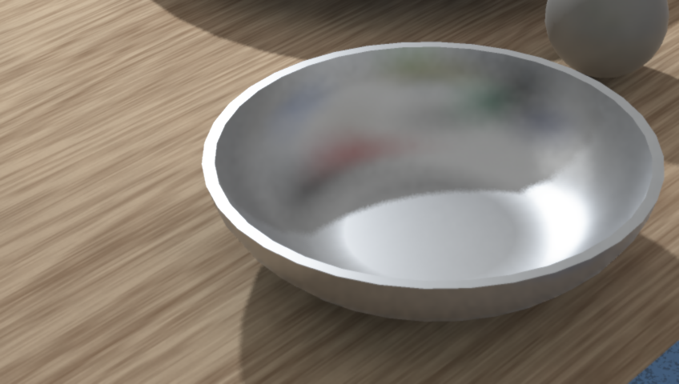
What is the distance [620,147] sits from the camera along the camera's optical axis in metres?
0.403

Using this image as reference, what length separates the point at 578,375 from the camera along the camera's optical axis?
35.8 cm

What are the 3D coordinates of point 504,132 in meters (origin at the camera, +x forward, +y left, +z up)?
(0.430, -0.048, 0.017)

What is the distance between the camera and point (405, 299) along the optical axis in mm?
343

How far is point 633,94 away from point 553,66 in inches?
2.19

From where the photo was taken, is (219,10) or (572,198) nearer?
(572,198)

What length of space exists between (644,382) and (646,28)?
0.458 feet

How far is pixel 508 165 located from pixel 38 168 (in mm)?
137

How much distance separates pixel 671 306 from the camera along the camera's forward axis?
380 mm

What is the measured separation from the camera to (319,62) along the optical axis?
1.404 feet

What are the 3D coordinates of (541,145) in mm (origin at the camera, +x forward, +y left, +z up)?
(423, -58, 13)

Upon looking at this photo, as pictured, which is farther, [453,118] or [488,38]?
[488,38]

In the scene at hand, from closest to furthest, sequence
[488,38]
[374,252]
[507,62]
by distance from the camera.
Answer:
[374,252] < [507,62] < [488,38]

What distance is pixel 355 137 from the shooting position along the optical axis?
0.431 m

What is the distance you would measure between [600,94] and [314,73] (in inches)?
3.21

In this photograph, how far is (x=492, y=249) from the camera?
39.5 cm

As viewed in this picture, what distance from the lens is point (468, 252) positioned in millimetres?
394

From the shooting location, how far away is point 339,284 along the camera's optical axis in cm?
34.5

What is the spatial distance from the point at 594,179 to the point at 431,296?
8.6cm

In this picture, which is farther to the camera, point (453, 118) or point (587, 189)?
point (453, 118)

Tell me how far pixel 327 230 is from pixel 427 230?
0.027 m

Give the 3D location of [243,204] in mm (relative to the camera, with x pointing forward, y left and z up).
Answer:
(393, 25, -3)

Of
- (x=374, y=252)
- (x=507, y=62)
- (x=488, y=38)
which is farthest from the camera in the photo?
(x=488, y=38)
